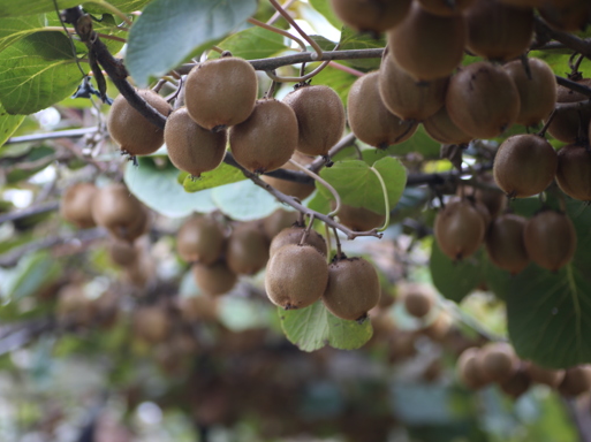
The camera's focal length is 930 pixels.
Measured across, the kiwi fruit located at (483, 100) comes to 5.1 centimeters.
